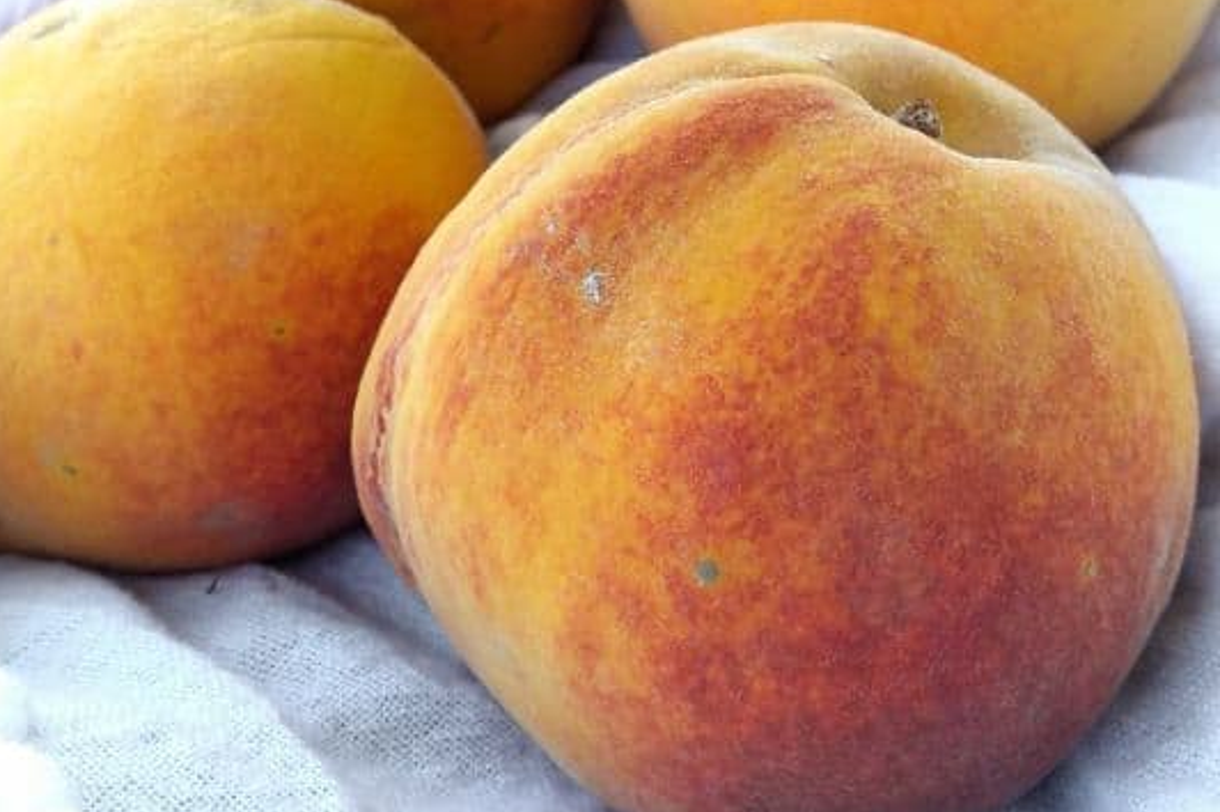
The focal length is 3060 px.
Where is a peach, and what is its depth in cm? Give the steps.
Location: (790, 439)
Edge pixels: (528, 136), (1058, 755)
Size in pixels = √((1058 − 528)² + (755 − 136)²) = 815 px
Real size ≈ 7.6 cm
Depth = focal length × real size / size in pixels = 3060 × 7.6 / 815 = 28.5 cm
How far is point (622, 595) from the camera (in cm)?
28.4
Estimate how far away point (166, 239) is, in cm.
31.5
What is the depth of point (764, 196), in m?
0.286
